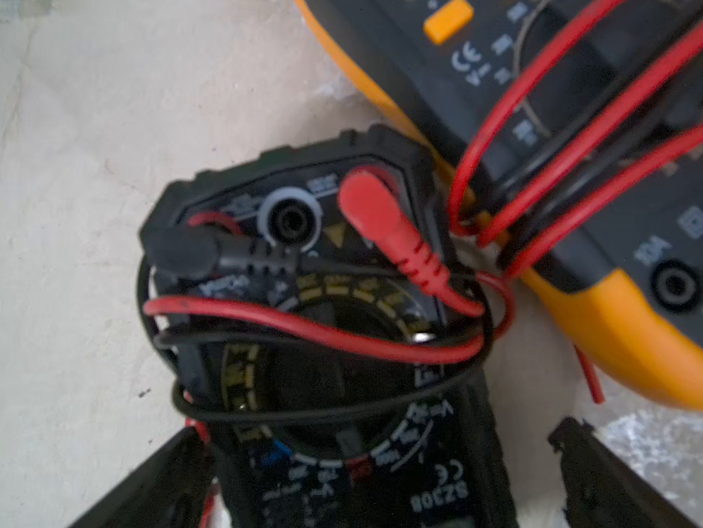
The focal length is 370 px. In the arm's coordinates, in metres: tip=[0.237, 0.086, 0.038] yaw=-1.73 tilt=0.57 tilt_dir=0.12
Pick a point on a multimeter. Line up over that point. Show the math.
Multimeter: at (433, 2)
Going straight down, the gripper lands at: (383, 451)
Error right in the picture ≈ 0.014 m
Error up in the picture ≈ 0.095 m
Picture right, in the arm's axes = (cos(yaw), sin(yaw)) = (cos(-1.73), sin(-1.73)) = (-0.159, -0.987)
Picture up, in the arm's axes = (-sin(yaw), cos(yaw)) = (0.987, -0.159)
Move = error right × picture right + error up × picture up = 0.014 × (-0.159, -0.987) + 0.095 × (0.987, -0.159) = (0.092, -0.029) m
New position = tip + move = (0.237, 0.086) + (0.092, -0.029) = (0.329, 0.057) m
Distance to move = √(0.092² + (-0.029)²) = 0.096 m
Lined up already (within 0.02 m)? 0.096 ≥ 0.02, so no
